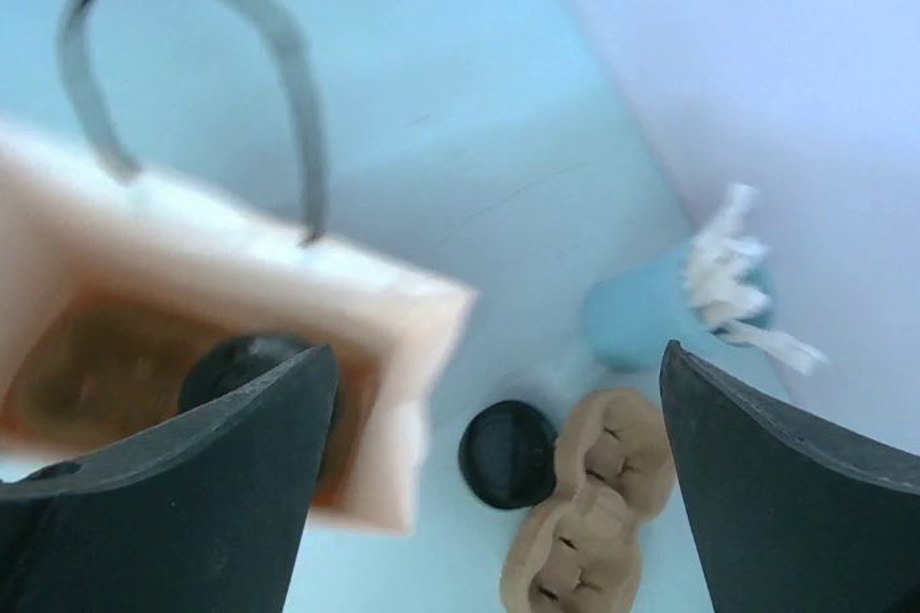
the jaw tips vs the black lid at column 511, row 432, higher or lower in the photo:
higher
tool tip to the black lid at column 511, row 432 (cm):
38.2
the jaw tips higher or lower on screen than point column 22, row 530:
higher
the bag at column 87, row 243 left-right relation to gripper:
left
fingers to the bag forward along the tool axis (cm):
13.5
